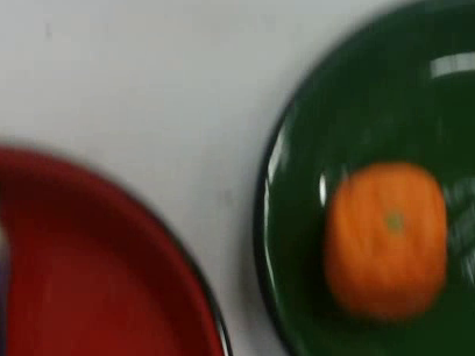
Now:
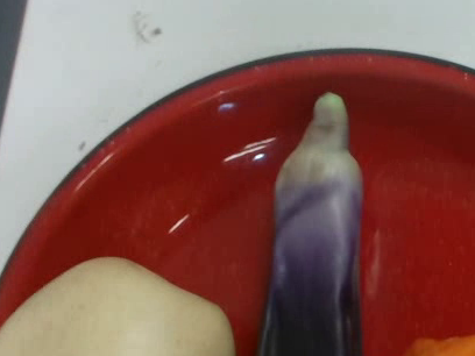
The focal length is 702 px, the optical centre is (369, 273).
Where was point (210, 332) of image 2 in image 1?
out of view
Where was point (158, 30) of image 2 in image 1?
out of view
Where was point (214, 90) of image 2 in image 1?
out of view
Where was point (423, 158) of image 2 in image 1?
[64, 226]
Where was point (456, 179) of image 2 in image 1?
[90, 244]
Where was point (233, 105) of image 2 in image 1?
out of view
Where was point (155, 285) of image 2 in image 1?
out of view
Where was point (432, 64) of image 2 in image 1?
[59, 157]
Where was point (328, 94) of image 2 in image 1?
out of view
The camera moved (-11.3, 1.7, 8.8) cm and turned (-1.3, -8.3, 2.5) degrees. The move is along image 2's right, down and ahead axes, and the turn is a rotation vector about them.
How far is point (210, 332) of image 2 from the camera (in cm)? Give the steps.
Same point in image 1: out of view, so can't triangulate
Estimated depth ≈ 22.5 cm
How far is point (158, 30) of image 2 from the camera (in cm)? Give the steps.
Same point in image 1: out of view, so can't triangulate
Estimated depth ≈ 29.4 cm
